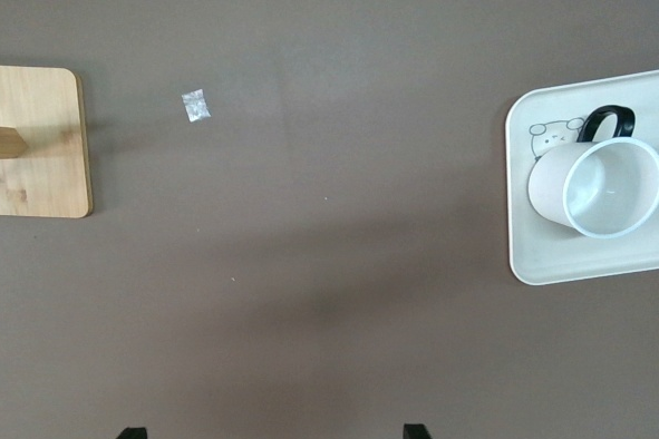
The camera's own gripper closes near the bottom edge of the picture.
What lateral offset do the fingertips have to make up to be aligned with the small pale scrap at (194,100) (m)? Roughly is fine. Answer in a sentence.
The horizontal offset in the image from the tool tip to the small pale scrap at (194,100) is 0.11 metres to the left.
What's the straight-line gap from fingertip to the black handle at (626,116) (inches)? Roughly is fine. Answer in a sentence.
The separation between the fingertips and the black handle at (626,116) measures 18 inches.
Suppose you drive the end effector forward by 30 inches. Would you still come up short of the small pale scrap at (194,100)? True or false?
False
